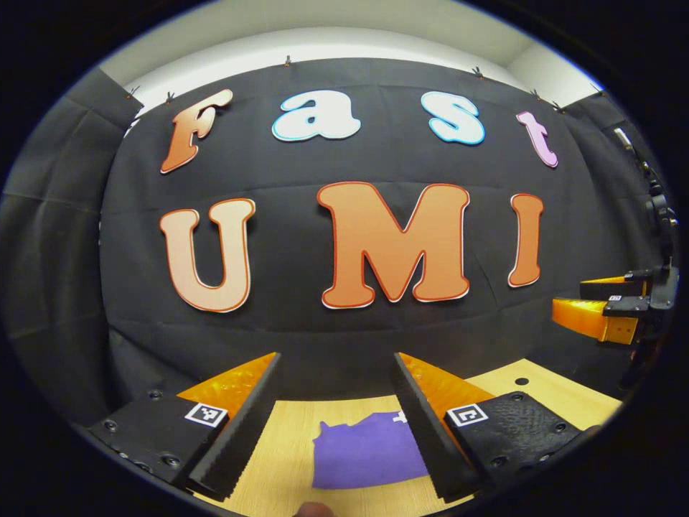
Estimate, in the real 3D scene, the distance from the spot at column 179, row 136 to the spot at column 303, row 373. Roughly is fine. Around 93 cm.
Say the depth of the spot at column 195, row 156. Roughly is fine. Around 50 cm.
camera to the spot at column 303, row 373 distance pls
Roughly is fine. Around 56 cm.
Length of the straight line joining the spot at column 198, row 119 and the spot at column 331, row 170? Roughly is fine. Around 52 cm.
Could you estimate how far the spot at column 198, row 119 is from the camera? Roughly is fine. Around 50 cm.
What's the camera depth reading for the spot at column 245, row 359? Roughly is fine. Around 55 cm.
